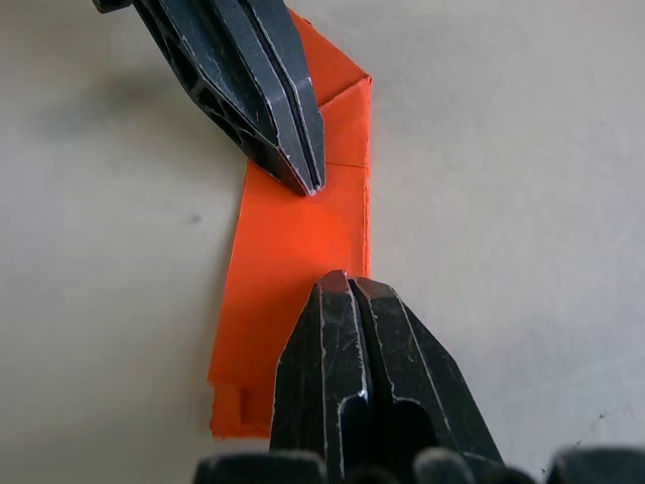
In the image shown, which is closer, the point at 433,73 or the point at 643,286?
the point at 643,286

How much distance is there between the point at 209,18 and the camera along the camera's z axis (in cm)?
9.9

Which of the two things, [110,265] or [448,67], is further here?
[448,67]

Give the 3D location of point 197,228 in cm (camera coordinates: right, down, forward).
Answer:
(-3.5, -0.3, 11.1)

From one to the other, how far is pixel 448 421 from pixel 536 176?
0.317ft

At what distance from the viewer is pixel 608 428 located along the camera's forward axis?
96 mm

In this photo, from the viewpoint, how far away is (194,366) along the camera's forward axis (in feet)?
0.309

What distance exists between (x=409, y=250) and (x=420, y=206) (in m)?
0.015

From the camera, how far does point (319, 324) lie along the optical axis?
0.071 metres

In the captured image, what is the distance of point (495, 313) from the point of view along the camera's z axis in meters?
0.105

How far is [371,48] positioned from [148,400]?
0.428 ft

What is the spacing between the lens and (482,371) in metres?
0.098

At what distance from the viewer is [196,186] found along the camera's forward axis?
116mm

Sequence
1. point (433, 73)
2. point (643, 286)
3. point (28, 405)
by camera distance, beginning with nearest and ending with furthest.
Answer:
1. point (28, 405)
2. point (643, 286)
3. point (433, 73)

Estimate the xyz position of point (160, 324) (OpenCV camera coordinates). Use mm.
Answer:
(-40, 21, 98)

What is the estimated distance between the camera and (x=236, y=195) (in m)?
0.116

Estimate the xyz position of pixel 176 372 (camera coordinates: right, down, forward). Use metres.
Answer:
(-0.035, 0.032, 0.093)

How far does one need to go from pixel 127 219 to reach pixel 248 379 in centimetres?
5.6

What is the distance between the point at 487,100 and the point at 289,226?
8.4 centimetres

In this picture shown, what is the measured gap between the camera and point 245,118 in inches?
4.06

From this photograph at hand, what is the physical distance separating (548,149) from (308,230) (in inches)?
3.38

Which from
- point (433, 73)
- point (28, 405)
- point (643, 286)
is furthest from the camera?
point (433, 73)

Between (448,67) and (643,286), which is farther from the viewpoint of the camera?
(448,67)
